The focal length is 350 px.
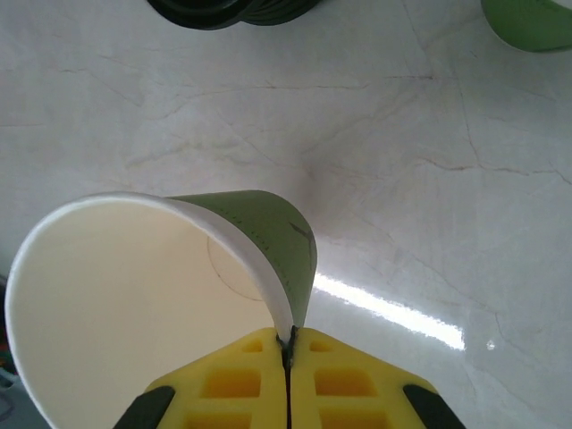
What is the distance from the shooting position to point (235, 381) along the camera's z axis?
70 mm

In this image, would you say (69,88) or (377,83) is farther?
(69,88)

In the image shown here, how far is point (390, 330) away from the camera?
0.764ft

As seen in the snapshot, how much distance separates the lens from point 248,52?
0.23m

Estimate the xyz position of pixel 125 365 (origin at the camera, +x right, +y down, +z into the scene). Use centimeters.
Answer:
(-5.9, 5.6, 13.1)

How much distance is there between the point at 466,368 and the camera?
220mm

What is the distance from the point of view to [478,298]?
0.687ft

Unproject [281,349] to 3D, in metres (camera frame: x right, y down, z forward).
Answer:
(0.000, 0.030, 0.077)

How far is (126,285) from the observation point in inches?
5.50

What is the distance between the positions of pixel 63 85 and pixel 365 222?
0.910 feet

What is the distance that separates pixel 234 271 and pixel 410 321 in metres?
0.12

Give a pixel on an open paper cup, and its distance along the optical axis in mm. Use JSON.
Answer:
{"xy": [151, 294], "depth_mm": 151}

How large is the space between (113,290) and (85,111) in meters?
0.22

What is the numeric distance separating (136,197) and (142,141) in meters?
0.21

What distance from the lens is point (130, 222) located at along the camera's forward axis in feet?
0.42

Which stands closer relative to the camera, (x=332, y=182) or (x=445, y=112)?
(x=445, y=112)

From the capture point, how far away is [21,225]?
0.35 meters
